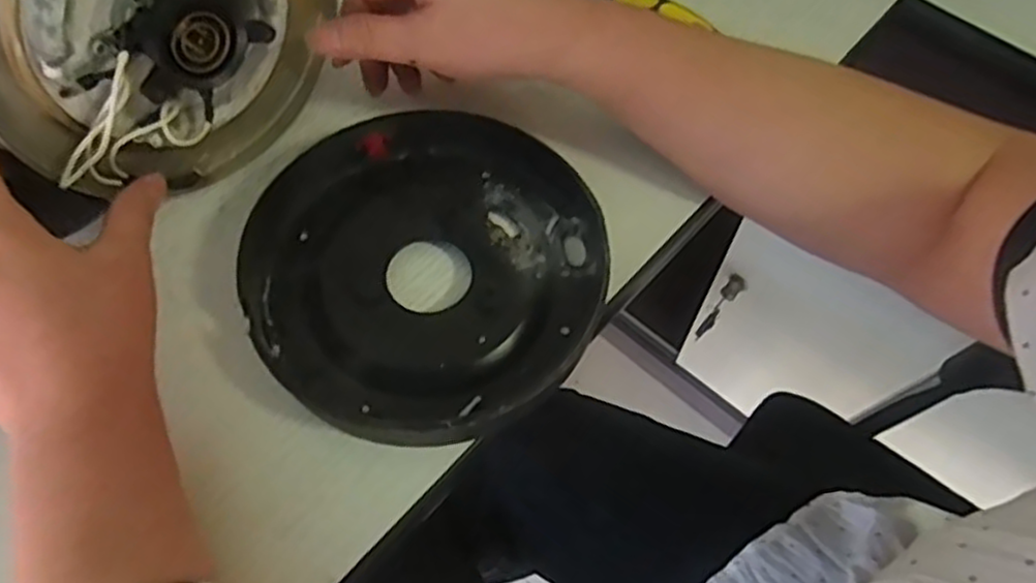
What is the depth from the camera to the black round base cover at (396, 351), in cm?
33.7
